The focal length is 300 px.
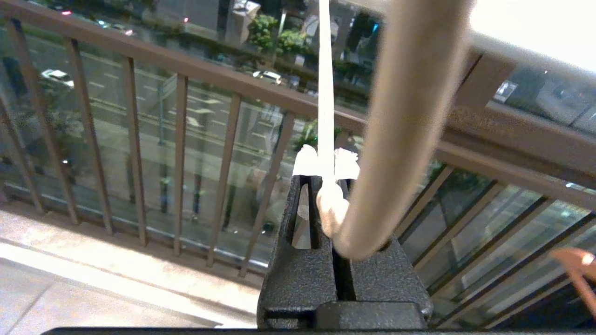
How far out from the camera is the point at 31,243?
3.730ft

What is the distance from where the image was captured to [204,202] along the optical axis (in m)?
0.974

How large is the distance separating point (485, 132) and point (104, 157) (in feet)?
3.410

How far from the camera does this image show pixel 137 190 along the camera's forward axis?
37.93 inches

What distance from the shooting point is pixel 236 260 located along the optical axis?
1.138 meters

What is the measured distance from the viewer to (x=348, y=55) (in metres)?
0.621

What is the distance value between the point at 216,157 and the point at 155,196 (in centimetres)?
32.3

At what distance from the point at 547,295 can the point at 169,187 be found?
121.9cm

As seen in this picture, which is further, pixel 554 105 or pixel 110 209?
pixel 110 209

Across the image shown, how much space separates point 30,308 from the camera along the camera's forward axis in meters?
1.201

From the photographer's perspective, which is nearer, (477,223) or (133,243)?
(477,223)

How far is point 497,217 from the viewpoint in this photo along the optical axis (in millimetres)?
775

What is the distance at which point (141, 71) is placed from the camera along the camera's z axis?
708 millimetres

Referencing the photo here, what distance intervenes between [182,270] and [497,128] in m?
1.125

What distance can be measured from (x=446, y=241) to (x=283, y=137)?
21.54 inches

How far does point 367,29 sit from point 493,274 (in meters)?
0.833

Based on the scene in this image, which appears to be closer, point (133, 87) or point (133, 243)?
point (133, 87)

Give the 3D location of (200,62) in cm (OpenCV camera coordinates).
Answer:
(-20.3, -22.1, 62.8)

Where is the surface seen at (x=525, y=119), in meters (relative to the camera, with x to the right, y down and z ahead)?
(0.464, -0.098, 0.605)

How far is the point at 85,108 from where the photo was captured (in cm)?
80.4

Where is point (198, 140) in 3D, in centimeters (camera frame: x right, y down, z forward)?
(-26.6, -7.4, 80.9)
